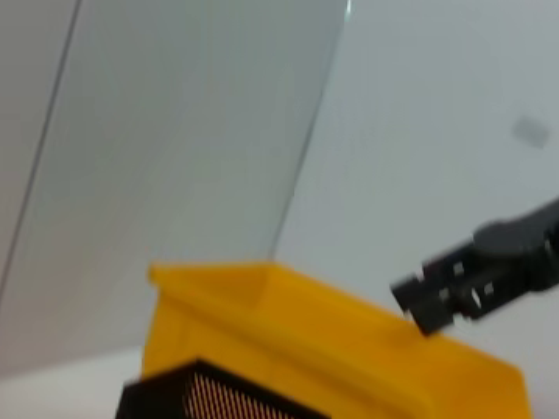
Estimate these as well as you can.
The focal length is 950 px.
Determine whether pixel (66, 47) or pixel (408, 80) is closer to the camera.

Pixel (66, 47)

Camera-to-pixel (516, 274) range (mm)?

556 mm

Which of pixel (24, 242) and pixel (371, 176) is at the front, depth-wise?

Pixel (24, 242)

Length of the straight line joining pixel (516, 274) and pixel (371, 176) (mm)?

388 mm

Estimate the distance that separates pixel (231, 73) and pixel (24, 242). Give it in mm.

248 mm

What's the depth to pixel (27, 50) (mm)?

555 mm

